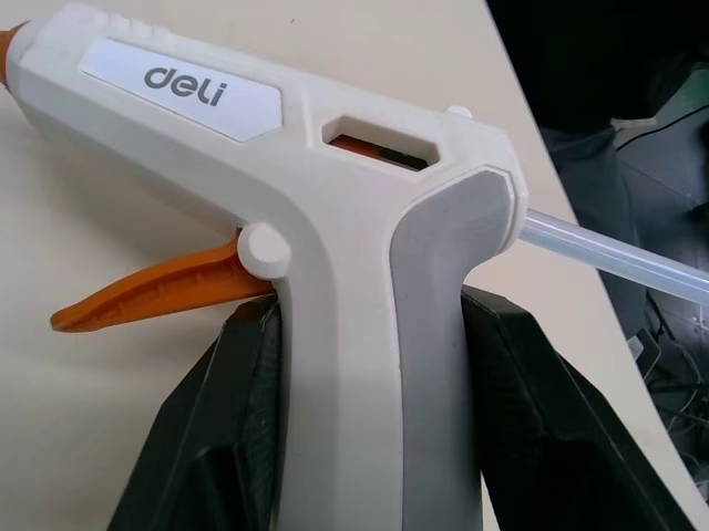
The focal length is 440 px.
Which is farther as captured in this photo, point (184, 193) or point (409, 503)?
point (184, 193)

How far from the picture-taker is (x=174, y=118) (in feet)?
0.306

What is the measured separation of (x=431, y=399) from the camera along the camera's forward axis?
7.3 centimetres

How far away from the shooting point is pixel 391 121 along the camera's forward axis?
0.093 meters

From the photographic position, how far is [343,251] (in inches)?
3.04

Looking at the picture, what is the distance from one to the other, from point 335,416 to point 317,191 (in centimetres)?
4.0

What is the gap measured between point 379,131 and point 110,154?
0.061 meters

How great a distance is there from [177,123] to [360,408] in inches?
2.74

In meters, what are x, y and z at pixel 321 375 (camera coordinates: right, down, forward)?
(-0.004, 0.018, 0.072)

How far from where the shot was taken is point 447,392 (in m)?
0.075

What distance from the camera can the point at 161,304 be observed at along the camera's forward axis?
8.6 centimetres

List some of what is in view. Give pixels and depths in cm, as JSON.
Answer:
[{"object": "white glue gun", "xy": [311, 209], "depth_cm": 8.1}]

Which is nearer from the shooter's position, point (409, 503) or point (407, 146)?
point (409, 503)

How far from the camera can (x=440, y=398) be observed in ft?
0.243

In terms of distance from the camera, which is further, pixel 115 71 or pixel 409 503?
pixel 115 71

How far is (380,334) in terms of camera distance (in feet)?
0.240

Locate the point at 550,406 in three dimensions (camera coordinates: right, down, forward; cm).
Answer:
(2.8, 2.0, 6.0)

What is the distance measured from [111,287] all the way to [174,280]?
0.014 meters
